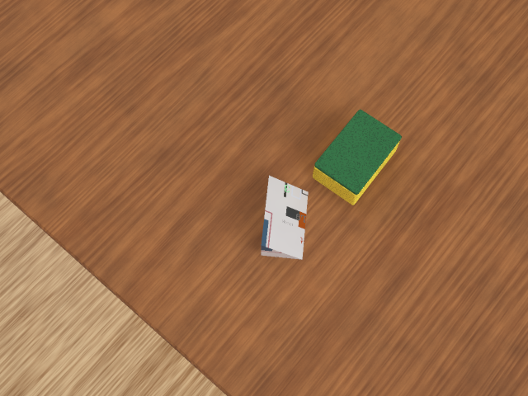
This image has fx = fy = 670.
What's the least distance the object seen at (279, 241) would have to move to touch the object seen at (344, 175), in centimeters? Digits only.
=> 1.8
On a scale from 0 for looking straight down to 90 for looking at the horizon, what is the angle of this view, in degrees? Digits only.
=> 23
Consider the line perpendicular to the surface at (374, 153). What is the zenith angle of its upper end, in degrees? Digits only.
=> 0
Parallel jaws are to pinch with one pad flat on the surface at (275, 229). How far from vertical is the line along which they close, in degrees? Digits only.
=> 37
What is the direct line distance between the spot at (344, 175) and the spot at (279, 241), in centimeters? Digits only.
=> 10.6
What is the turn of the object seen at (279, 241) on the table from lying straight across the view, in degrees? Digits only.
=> 84
